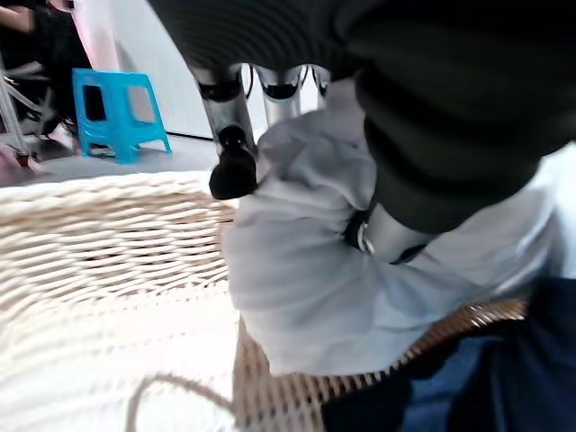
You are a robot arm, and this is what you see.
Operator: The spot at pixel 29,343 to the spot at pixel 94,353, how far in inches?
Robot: Approximately 1.5 in.
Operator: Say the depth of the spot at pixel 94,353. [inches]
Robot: Approximately 6.0 in.
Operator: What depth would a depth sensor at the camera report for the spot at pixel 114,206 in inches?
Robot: Approximately 6.8 in.
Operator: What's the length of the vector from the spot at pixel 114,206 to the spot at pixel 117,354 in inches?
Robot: Approximately 3.3 in.
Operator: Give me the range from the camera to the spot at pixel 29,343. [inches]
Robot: Approximately 6.0 in.
